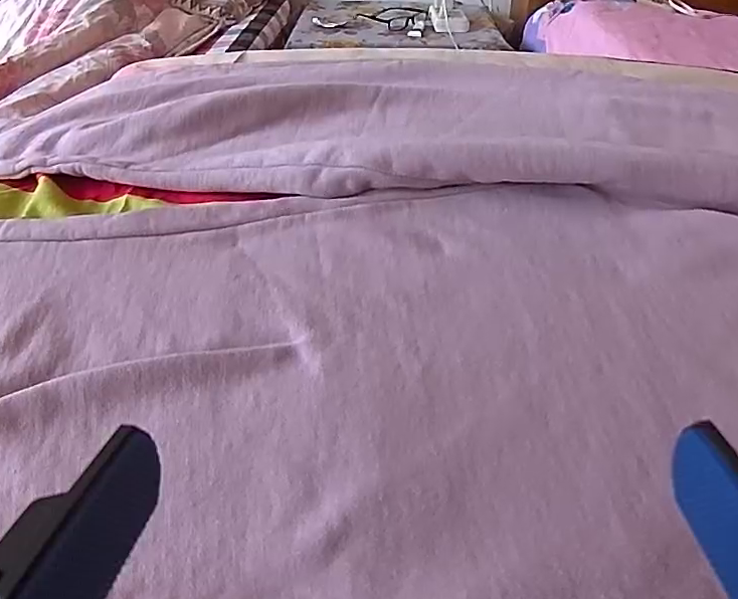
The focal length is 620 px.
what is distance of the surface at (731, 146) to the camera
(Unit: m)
Roughly 0.397 m.
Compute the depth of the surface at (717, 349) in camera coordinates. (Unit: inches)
Roughly 9.7 in.
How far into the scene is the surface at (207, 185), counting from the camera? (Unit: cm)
I'd estimate 35.7 cm.
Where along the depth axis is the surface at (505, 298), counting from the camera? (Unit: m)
It's 0.280 m away.
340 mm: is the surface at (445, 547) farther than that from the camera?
No
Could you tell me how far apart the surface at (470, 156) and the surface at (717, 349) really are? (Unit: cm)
I'd say 17.2 cm.
